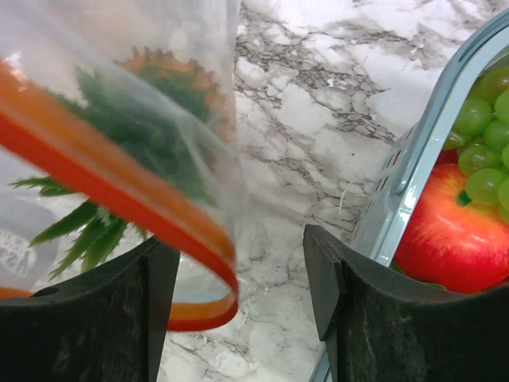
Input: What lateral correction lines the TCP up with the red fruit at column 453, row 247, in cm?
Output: Right: 11.3cm
